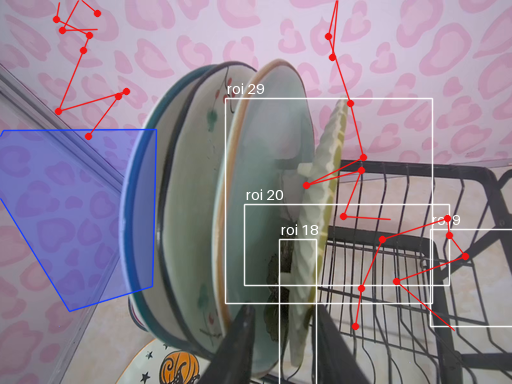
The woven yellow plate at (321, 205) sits 0.049 metres from the gripper's fingertips.
